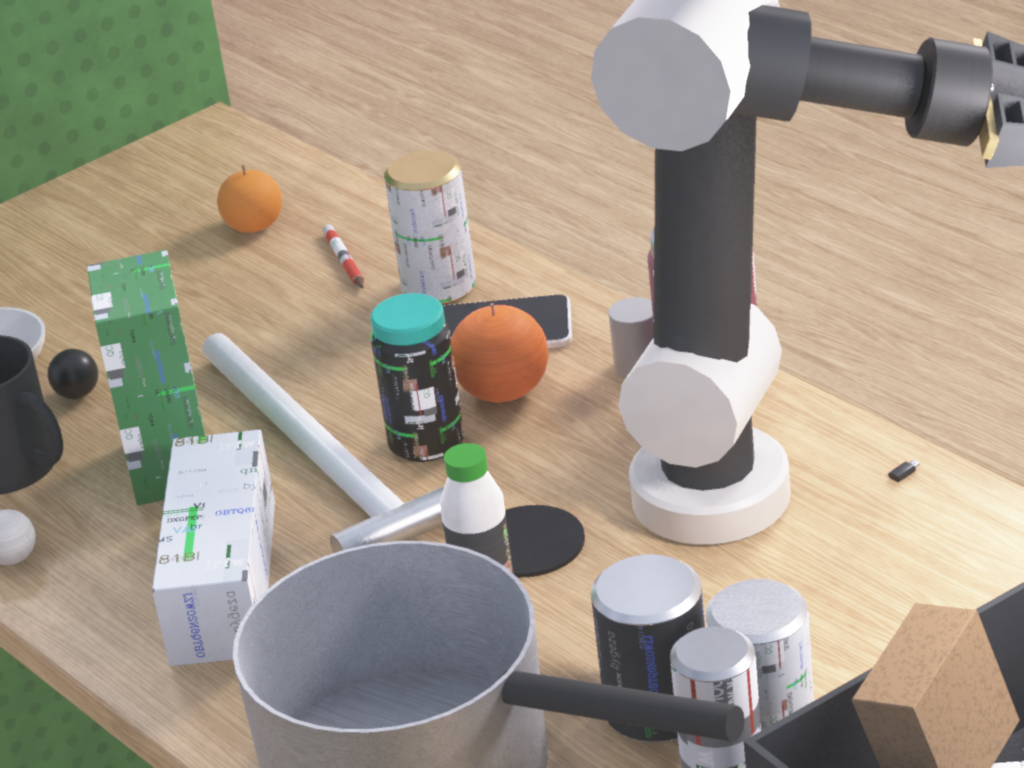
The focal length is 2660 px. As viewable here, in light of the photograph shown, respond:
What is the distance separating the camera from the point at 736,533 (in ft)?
6.464

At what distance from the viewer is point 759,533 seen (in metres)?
1.984

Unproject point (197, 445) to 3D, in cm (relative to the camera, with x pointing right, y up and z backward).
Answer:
(-24.1, -4.7, -203.8)

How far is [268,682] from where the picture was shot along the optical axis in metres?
1.813

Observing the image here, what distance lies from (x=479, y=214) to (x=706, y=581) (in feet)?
6.880

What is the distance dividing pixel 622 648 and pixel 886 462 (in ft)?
1.234

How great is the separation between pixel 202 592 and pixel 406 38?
108.00 inches

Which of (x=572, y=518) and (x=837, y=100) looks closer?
(x=837, y=100)

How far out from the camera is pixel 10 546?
2.030m

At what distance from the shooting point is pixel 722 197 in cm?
183.6

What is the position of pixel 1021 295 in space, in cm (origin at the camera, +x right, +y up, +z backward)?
(69.8, 12.1, -363.8)

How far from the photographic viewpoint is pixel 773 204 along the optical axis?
3921 mm

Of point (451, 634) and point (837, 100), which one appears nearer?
point (837, 100)

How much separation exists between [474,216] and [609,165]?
0.239m

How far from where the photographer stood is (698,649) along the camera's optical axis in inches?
65.60

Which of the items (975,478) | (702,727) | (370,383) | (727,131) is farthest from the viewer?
(370,383)

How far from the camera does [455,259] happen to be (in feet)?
7.506
